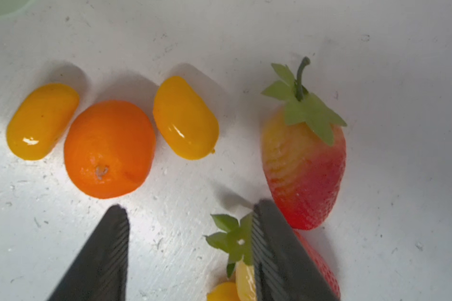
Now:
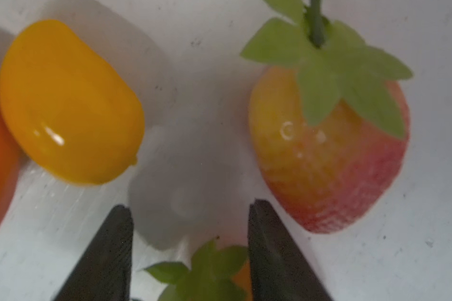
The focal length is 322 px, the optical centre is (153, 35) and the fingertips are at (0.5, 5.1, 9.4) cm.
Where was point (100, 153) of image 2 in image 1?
[197, 143]
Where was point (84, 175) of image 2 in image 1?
[188, 155]
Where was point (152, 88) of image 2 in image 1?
[223, 114]
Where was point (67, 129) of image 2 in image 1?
[182, 128]
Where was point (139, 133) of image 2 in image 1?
[215, 136]
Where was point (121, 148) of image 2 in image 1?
[207, 141]
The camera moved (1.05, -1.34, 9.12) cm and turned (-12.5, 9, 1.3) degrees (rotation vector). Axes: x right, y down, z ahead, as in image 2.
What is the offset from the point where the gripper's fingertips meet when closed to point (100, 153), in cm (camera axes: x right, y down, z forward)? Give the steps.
Same point in image 1: (197, 143)
Lens distortion: small
With the camera's turn undone = (197, 143) rotated by (12.5, -9, -1.3) degrees = (147, 68)
Shift in y = 68 − 153 = -85 px
Pixels from centre = 68 − 35 = 33 px
Depth = (focal length × move down − pixels from centre × move ahead) ÷ shift = (322 × (-1.34) − 33 × 9.12) ÷ (-85) = (-431.48 − 300.96) ÷ (-85) = -732.44 ÷ (-85) = 8.6 cm
Right of the camera ≈ -1.4 cm
Down from the camera ≈ 3.0 cm
From the fingertips = (right, down, depth) − fingertips = (-1.4, 3.0, 8.6) − (0.5, 5.1, 9.4) = (-1.9, -2.1, -0.8) cm
Would closing now pinch that exact spot? no
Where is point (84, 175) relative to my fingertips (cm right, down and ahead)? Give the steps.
Same point in image 1: (188, 155)
Lens distortion: small
With the camera's turn undone = (188, 155) rotated by (12.5, -9, -1.3) degrees = (138, 79)
Shift in y = 79 − 175 = -96 px
Pixels from centre = 79 − 35 = 44 px
Depth = (focal length × move down − pixels from centre × move ahead) ÷ shift = (322 × (-1.34) − 44 × 9.12) ÷ (-96) = (-431.48 − 401.28) ÷ (-96) = -832.76 ÷ (-96) = 8.7 cm
Right of the camera ≈ -1.9 cm
Down from the camera ≈ 3.5 cm
From the fingertips = (right, down, depth) − fingertips = (-1.9, 3.5, 8.7) − (0.5, 5.1, 9.4) = (-2.4, -1.6, -0.7) cm
Would closing now pinch that exact spot? maybe
